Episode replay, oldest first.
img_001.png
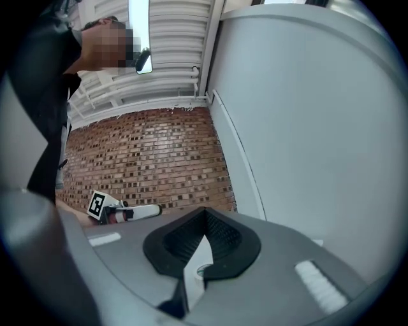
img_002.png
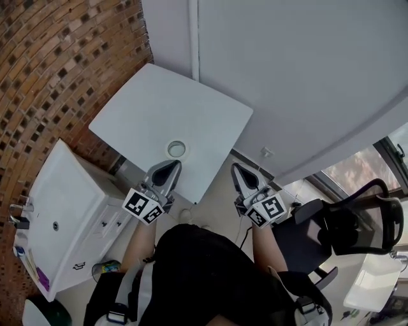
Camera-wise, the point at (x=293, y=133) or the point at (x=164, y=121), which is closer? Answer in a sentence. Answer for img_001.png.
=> The point at (x=293, y=133) is nearer the lens.
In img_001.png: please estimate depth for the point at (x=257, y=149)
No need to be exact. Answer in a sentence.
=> The depth is 609 mm.
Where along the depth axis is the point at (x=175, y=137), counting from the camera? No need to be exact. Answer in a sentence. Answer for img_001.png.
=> That's 1167 mm.
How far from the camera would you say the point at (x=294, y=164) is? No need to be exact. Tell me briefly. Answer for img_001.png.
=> Depth: 360 mm.
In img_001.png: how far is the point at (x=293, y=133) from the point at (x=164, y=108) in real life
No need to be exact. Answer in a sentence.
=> That's roughly 1623 mm.
